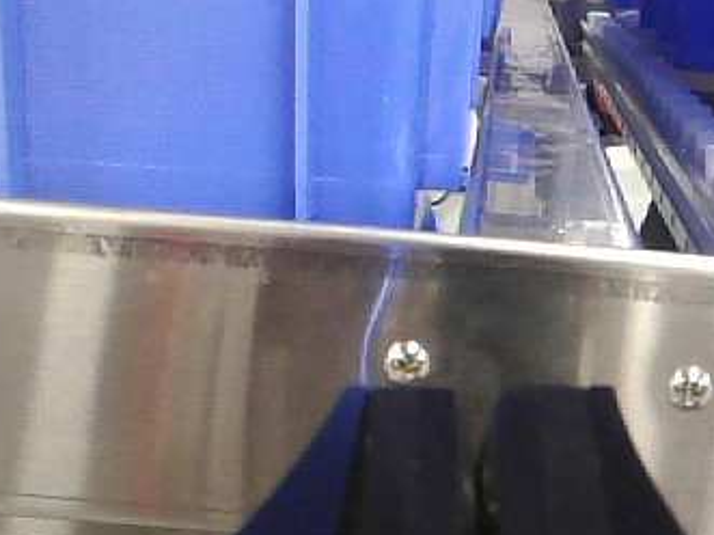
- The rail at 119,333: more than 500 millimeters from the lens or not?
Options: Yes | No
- No
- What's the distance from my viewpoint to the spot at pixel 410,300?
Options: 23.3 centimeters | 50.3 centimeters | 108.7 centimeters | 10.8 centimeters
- 23.3 centimeters
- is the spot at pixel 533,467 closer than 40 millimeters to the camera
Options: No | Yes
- No
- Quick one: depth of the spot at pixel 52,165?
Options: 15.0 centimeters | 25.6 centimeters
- 25.6 centimeters
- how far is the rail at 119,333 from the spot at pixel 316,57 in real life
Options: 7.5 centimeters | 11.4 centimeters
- 7.5 centimeters
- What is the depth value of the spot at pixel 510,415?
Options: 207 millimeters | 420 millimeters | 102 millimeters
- 102 millimeters
